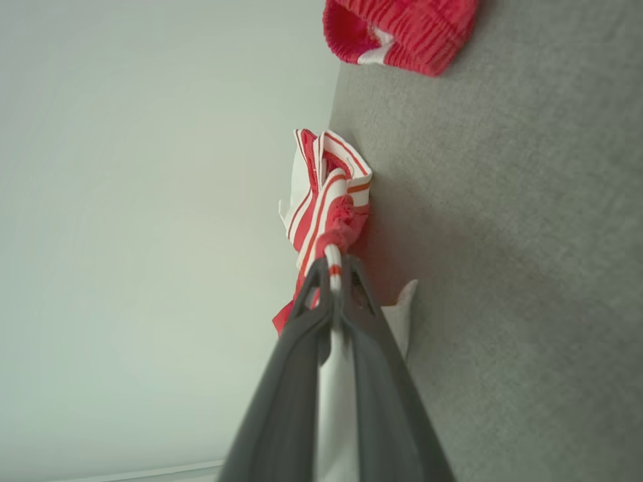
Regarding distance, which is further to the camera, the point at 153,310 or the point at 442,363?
the point at 153,310

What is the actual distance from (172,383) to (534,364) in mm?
906

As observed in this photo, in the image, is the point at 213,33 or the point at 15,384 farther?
the point at 15,384

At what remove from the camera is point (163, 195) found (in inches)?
21.70

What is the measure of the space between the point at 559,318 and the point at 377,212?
0.376 ft

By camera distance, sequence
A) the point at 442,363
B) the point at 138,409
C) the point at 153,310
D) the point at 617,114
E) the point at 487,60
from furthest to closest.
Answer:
the point at 138,409
the point at 153,310
the point at 442,363
the point at 487,60
the point at 617,114

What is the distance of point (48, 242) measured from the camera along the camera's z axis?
1.783ft

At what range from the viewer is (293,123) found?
530mm

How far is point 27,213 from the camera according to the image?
1.672 ft

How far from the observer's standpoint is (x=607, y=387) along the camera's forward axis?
93mm

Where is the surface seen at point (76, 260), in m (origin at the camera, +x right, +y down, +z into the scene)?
(-0.431, 0.034, 0.574)

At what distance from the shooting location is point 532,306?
0.369 feet

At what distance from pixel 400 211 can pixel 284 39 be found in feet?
1.306

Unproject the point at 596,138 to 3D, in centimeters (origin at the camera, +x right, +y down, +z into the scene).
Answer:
(7.8, -2.9, 9.1)

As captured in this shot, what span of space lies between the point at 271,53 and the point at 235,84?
2.65 inches

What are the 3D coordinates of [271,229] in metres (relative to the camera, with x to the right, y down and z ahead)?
(-0.097, -0.022, 0.643)

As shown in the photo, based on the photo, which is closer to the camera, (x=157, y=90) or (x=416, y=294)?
(x=416, y=294)

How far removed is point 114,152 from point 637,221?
583 millimetres

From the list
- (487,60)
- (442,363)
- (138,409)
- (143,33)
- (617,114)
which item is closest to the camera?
(617,114)

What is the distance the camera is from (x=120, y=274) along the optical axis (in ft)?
2.019

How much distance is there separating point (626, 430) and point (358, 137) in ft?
0.632

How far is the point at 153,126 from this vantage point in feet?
1.597

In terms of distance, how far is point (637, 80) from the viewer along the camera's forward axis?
0.081m
